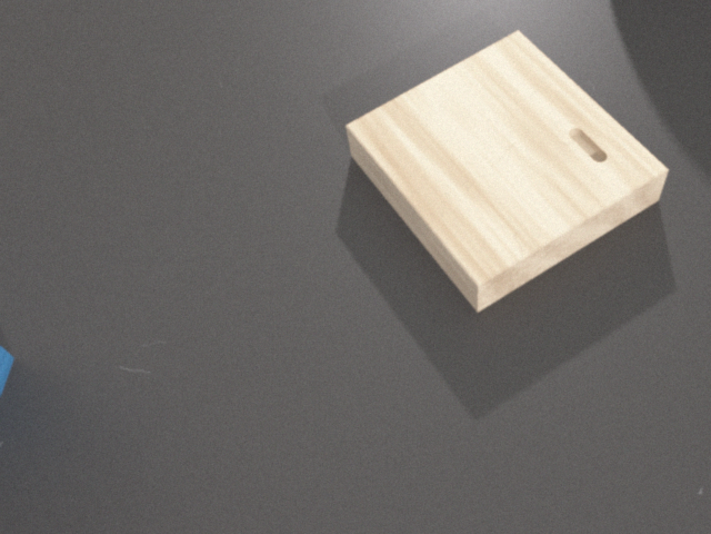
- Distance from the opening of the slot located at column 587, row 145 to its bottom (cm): 0.3
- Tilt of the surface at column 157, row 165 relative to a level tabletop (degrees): 0
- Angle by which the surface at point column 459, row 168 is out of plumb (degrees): 90
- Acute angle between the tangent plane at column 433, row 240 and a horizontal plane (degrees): 89
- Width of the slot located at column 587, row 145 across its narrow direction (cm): 0.5
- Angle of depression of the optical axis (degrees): 59
